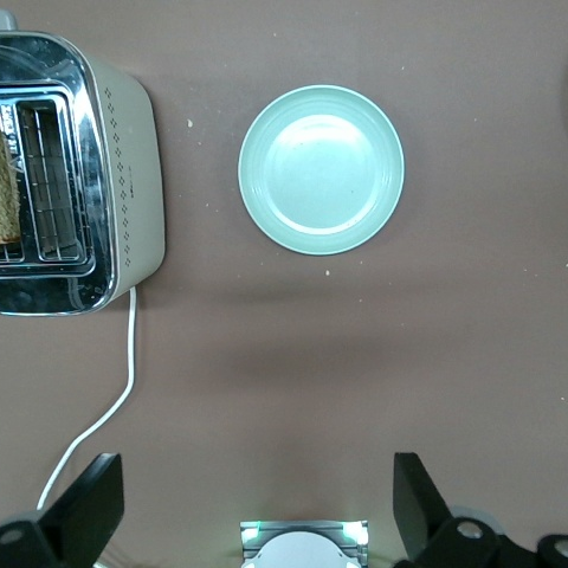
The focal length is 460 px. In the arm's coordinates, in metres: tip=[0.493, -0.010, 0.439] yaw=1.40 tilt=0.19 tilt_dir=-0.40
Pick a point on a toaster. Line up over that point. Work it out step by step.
Toaster: pixel (73, 117)
Going straight down, the gripper lands at: (295, 245)
Error right in the image ≈ -0.183 m
Error up in the image ≈ 0.144 m
Image right, in the arm's axes = (cos(yaw), sin(yaw)) = (cos(1.40), sin(1.40)) = (0.170, 0.985)
Image up, in the arm's axes = (-sin(yaw), cos(yaw)) = (-0.985, 0.170)
Move = error right × image right + error up × image up = -0.183 × (0.170, 0.985) + 0.144 × (-0.985, 0.170) = (-0.173, -0.156) m
New position = tip + move = (0.493, -0.010) + (-0.173, -0.156) = (0.320, -0.166) m
Length of the move = √((-0.173)² + (-0.156)²) = 0.233 m
Already lined up (within 0.02 m)? 0.233 ≥ 0.02, so no
